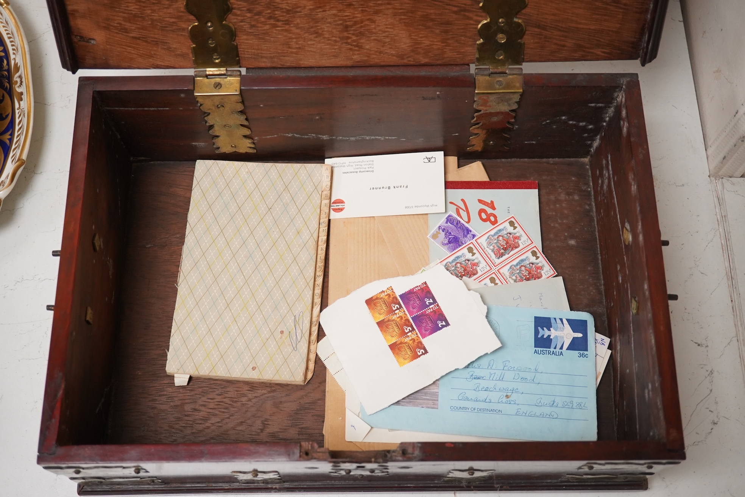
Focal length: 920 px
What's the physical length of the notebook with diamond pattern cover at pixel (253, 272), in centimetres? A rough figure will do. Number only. 16
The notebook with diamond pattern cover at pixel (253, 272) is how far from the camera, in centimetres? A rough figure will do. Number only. 68
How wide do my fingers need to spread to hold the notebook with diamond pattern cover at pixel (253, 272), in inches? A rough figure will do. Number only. 4
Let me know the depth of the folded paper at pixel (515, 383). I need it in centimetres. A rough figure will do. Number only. 65
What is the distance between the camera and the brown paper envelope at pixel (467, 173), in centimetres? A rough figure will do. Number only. 71
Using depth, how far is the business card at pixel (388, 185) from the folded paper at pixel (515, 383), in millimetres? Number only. 179
